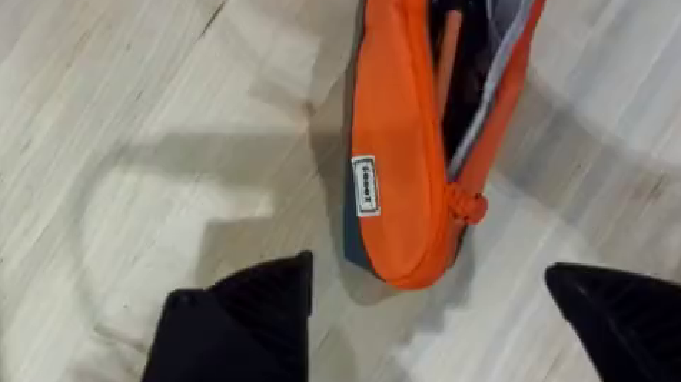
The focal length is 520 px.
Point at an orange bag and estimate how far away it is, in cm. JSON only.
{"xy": [424, 149], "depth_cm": 28.7}
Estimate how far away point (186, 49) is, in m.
0.345
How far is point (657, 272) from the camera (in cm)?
39.8
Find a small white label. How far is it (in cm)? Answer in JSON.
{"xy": [364, 162], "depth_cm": 32.6}
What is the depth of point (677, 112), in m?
0.396
